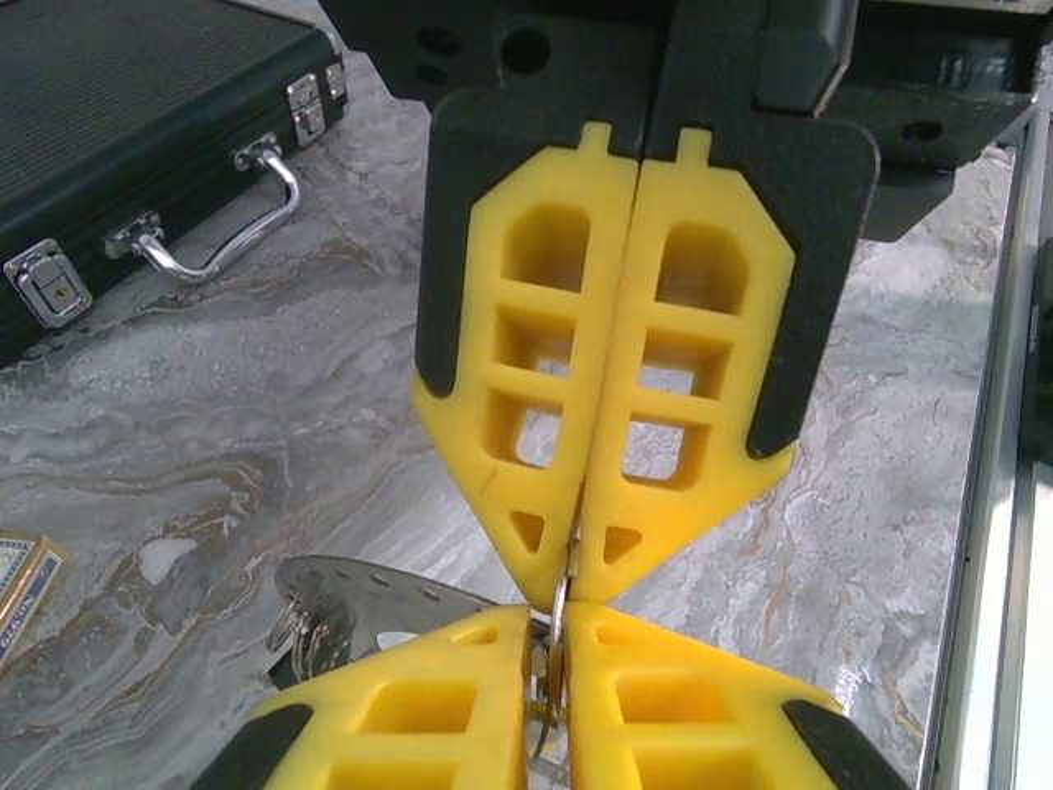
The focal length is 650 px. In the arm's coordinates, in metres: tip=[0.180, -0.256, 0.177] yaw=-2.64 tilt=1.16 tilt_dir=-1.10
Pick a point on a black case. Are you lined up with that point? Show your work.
Black case: pixel (134, 99)
Going straight down, the gripper lands: below the picture
Error right in the picture ≈ -0.221 m
Error up in the picture ≈ 0.320 m
Picture right, in the arm's axes = (cos(yaw), sin(yaw)) = (cos(-2.64), sin(-2.64)) = (-0.877, -0.481)
Picture up, in the arm's axes = (-sin(yaw), cos(yaw)) = (0.481, -0.877)
Move = error right · picture right + error up · picture up = -0.221 · (-0.877, -0.481) + 0.320 · (0.481, -0.877) = (0.348, -0.174) m
Target = tip + move = (0.180, -0.256) + (0.348, -0.174) = (0.528, -0.430) m
Distance to move = √(0.348² + (-0.174)²) = 0.389 m
Lined up (within 0.02 m)? 0.389 ≥ 0.02, so no
